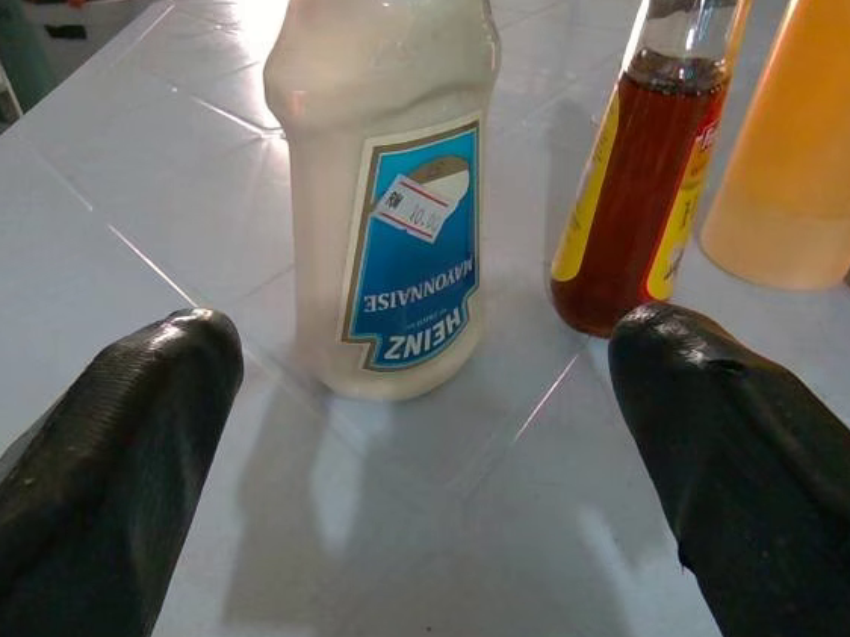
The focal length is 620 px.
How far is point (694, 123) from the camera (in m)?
0.167
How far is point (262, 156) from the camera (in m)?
0.341
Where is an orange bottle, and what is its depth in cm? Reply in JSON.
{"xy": [797, 112], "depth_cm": 20.4}
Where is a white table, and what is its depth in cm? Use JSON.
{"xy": [82, 201], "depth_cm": 30.7}
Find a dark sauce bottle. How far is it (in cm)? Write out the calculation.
Pixel: (642, 173)
Edges: (604, 113), (712, 149)
Size in the image = √((712 − 604)² + (149 − 113)²) = 114 px
Physical size ≈ 3.1 cm
Distance = focal length × physical size ÷ size in the image = 620 × 3.1 ÷ 114 = 16.9 cm
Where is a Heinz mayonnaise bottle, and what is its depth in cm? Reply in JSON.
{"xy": [387, 173], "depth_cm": 13.6}
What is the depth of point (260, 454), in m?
0.177
